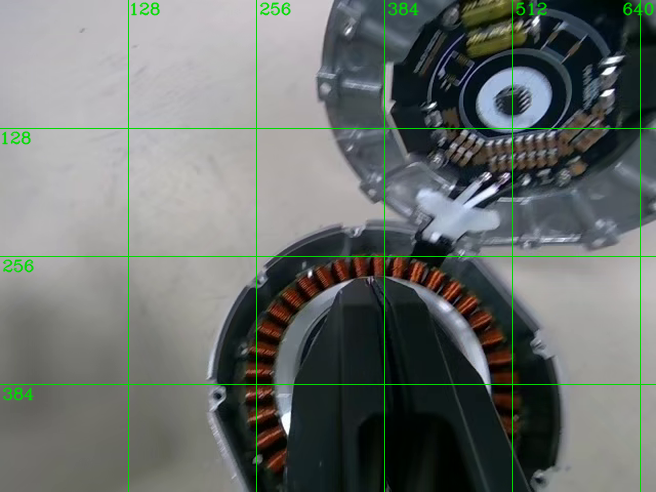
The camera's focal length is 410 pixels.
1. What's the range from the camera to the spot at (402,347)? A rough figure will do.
7 cm
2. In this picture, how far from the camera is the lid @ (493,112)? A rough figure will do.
10 cm
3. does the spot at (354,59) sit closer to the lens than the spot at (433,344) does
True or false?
false
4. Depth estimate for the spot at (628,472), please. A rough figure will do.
12 cm
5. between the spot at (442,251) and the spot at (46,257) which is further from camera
the spot at (46,257)
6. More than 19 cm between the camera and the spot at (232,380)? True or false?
false
